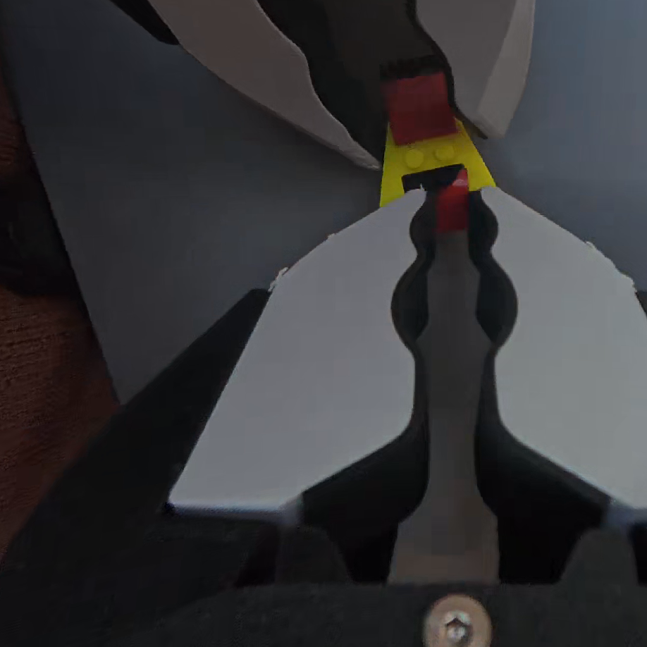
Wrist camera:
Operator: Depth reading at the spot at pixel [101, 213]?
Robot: 7.0 in
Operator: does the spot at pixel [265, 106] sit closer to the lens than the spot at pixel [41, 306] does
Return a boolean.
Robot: True
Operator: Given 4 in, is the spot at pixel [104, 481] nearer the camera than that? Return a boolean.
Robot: True
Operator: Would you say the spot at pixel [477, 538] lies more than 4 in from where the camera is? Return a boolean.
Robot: True
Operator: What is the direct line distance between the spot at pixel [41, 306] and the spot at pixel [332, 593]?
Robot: 5.8 in
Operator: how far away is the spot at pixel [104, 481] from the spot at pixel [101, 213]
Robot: 4.6 in
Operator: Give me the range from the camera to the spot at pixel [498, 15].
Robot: 3.8 in
